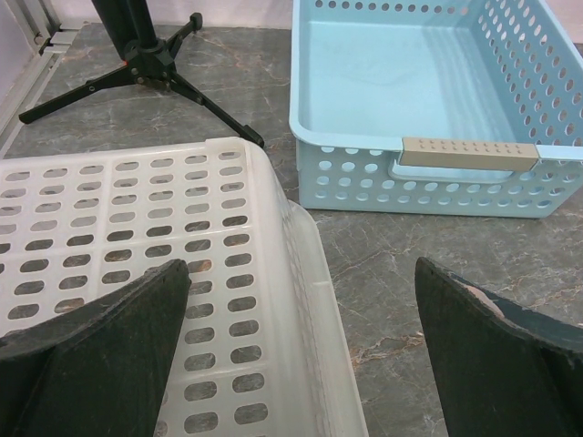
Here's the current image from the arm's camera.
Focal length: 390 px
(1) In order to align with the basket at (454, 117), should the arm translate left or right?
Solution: Right
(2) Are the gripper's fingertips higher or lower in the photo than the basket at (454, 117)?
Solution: Lower
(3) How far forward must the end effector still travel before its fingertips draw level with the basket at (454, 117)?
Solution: 22.1 cm
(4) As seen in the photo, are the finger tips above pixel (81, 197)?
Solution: No
